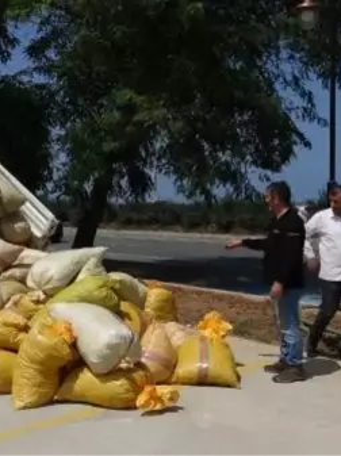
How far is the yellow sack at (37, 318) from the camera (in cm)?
718.4
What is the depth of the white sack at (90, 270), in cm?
845.3
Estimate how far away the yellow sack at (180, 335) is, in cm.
788.3
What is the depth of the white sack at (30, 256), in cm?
939.8
